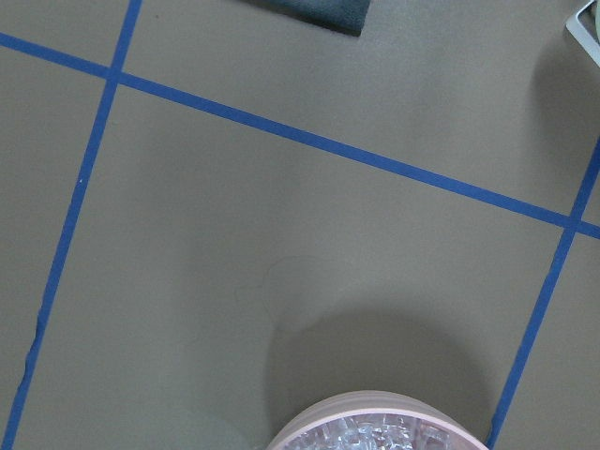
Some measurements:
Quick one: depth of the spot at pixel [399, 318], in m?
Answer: 0.364 m
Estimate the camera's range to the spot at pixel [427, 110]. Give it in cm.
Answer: 35.1 cm
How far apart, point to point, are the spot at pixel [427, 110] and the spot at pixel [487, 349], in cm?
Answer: 20.5 cm
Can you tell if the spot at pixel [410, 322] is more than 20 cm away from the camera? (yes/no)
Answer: yes
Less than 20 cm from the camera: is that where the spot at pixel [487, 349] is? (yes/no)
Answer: no
